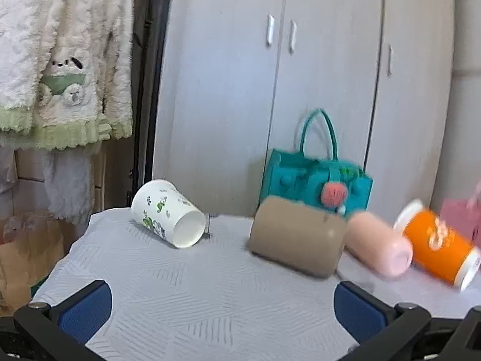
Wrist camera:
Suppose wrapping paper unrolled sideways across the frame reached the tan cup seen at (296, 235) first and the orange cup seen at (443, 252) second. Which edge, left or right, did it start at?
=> Left.
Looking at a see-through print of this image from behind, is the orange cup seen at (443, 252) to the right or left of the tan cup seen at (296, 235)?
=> Left.
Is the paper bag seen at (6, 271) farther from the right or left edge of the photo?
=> Right.
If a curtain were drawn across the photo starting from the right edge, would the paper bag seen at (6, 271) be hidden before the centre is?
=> No.
